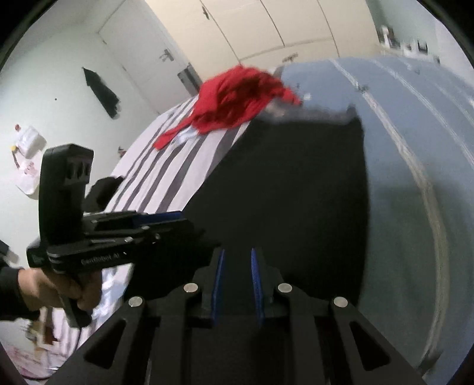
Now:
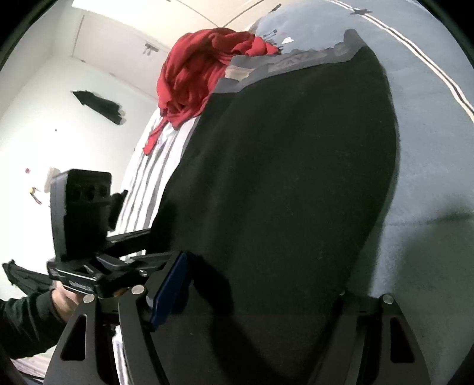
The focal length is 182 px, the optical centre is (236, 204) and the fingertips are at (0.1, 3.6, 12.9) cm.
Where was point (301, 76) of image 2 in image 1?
[317, 128]
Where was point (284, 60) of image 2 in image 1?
[309, 114]
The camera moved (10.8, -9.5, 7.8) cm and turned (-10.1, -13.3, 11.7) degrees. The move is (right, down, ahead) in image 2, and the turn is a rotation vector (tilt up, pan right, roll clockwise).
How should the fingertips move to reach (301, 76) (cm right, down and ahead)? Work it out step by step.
Match in image 1: (317, 128)
Lens distortion: too large to triangulate
Estimated depth ~ 13.7 cm
Right of the camera ~ 6.4 cm
Down from the camera ~ -12.5 cm
Offset = (right, down, depth) - fingertips = (6.4, -12.5, 13.7) - (0.1, 3.6, 12.9) = (6.3, -16.1, 0.8) cm
Between the fingers? no
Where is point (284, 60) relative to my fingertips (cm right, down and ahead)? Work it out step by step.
Match in image 1: (309, 114)
Lens distortion: too large to triangulate
Estimated depth ~ 16.2 cm
Right of the camera ~ 5.7 cm
Down from the camera ~ -17.3 cm
Offset = (right, down, depth) - fingertips = (5.7, -17.3, 16.2) - (0.1, 3.6, 12.9) = (5.6, -20.9, 3.3) cm
Between the fingers? no
